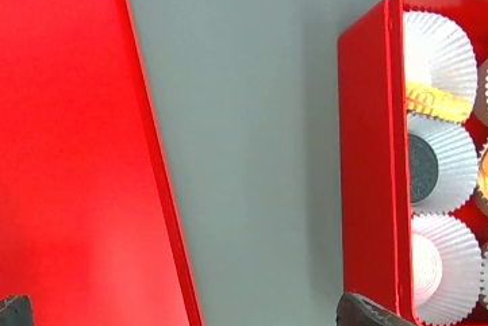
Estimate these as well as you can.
Tapping the red box @ (372,111) on its right edge sends it which way, toward the centre or away from the centre of the image?
toward the centre
A vertical line starts at the photo's centre and slides sideways. To reach a side edge without ever crossing the red box @ (372,111), which way should it slide, left or right?
left
